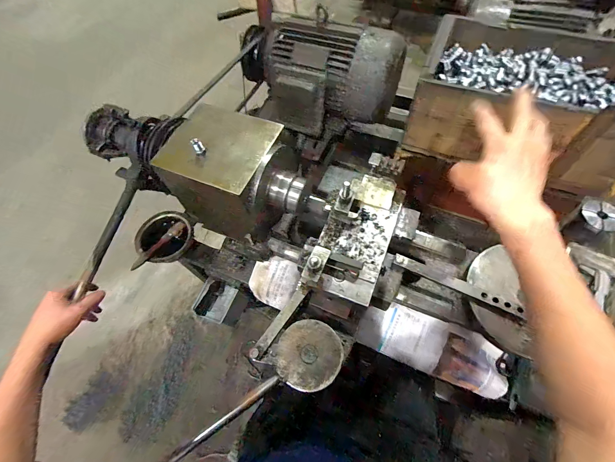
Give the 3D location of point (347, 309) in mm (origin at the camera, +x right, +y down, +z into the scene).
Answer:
(66, 130, 488)

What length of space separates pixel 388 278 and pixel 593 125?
38.2 cm

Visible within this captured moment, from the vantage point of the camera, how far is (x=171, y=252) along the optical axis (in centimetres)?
70.7

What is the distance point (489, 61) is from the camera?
0.55m

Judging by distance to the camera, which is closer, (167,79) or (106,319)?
(167,79)

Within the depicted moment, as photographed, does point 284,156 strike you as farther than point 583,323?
Yes

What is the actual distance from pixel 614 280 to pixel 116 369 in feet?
5.46

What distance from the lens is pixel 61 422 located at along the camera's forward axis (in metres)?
1.11

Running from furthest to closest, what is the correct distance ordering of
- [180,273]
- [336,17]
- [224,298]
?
[180,273], [336,17], [224,298]

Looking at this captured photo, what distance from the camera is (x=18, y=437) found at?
371 mm

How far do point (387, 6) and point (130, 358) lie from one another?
1.81 meters

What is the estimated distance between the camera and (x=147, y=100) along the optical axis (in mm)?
850

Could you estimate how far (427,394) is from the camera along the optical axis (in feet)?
1.94

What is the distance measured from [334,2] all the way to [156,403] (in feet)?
5.93

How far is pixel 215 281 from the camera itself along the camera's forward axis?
73.0cm

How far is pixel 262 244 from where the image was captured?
0.59 meters

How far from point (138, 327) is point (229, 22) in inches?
51.52

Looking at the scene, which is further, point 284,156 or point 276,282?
point 284,156

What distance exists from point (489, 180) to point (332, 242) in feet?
0.82

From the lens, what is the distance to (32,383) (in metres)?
0.39

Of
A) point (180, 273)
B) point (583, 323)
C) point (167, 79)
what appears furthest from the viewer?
point (180, 273)

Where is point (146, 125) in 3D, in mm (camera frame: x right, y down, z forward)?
(-310, -204, 568)

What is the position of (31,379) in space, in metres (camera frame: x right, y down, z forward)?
(-0.360, 0.194, 0.384)
